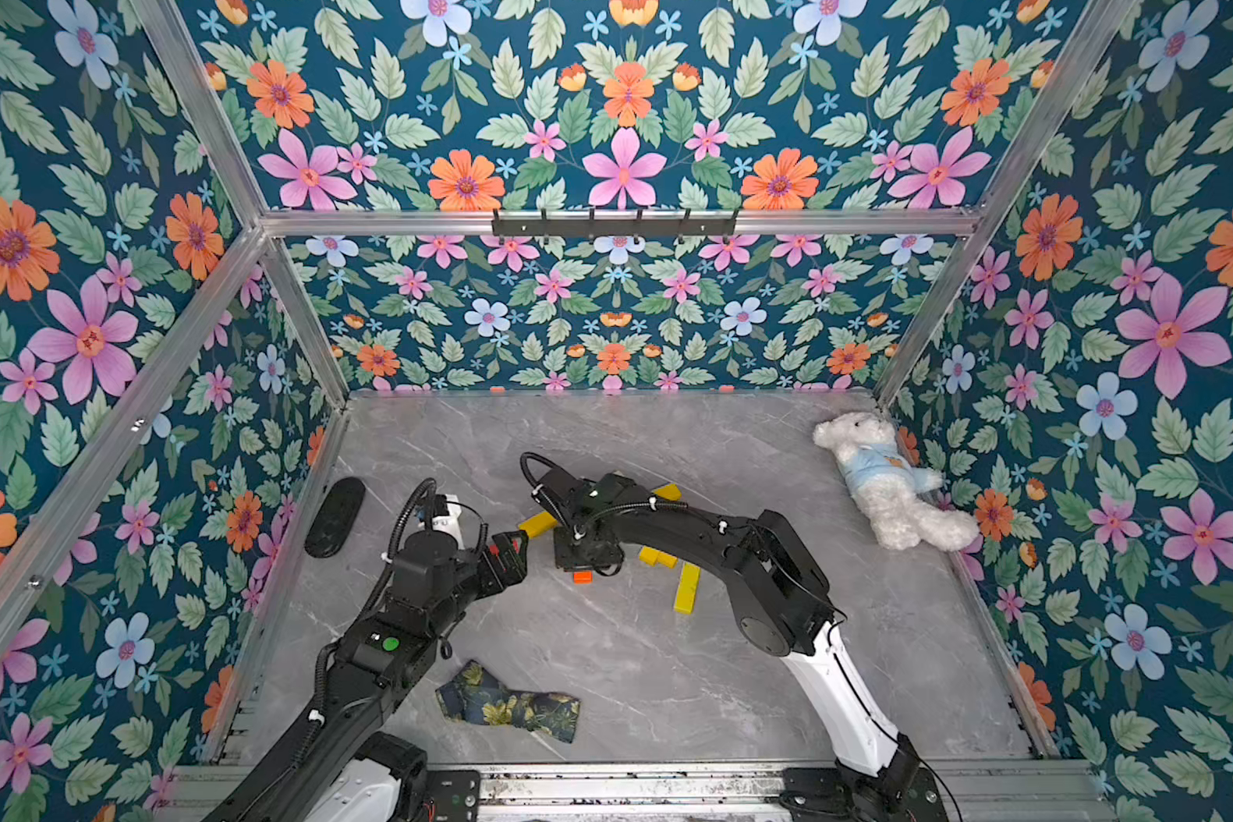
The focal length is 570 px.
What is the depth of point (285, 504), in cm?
107.8
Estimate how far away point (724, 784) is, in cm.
76.6
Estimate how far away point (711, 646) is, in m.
0.89
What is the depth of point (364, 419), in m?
1.20
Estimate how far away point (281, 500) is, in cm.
106.2
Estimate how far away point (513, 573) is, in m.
0.72
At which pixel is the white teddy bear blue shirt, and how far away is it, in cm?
(887, 488), 96.4 cm
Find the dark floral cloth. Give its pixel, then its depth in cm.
(474, 694), 80.7 cm
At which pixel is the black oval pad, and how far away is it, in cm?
(341, 500), 101.9 cm
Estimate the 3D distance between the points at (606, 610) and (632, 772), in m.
0.23
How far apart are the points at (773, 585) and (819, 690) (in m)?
0.14
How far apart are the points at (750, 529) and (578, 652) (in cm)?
40.8
